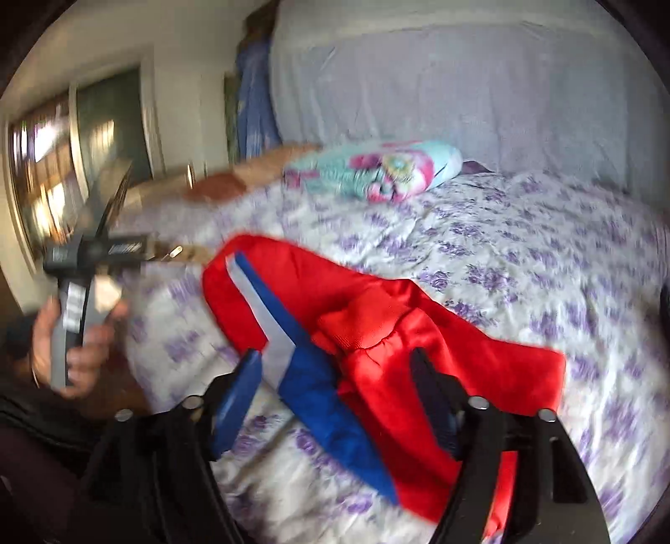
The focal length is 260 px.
Of the surface at (465, 399) and the surface at (436, 469), the camera is farther from the surface at (436, 469).
The surface at (345, 75) appears at a camera distance of 782 mm.
Relative to the camera, the surface at (369, 227) sits at a depth of 450 mm.
The surface at (421, 239) appears at a camera distance of 420 mm.
Going straight from the surface at (436, 469) to the surface at (369, 227) covers 393 mm.
The surface at (159, 398) appears at a camera distance of 196 mm.
